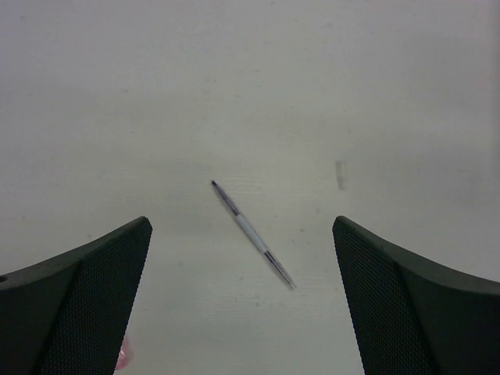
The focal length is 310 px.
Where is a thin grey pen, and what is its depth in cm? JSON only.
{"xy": [251, 235], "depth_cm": 32.5}
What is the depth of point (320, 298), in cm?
33.5
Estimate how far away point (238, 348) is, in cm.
31.2
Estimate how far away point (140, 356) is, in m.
0.294
